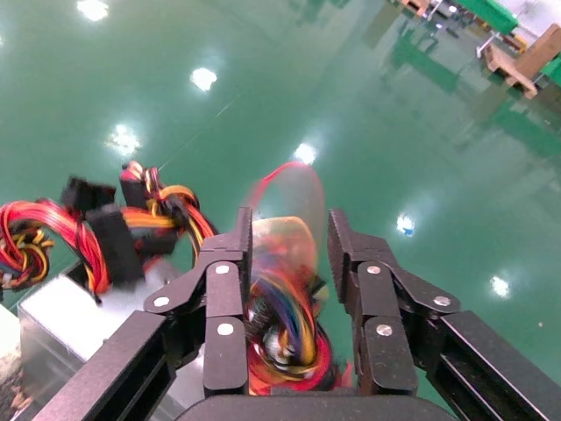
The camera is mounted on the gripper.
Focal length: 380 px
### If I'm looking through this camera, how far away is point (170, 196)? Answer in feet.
0.8 feet

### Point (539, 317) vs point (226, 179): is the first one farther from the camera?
yes

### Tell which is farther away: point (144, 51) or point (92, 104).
point (144, 51)

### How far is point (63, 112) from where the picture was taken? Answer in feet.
4.5 feet

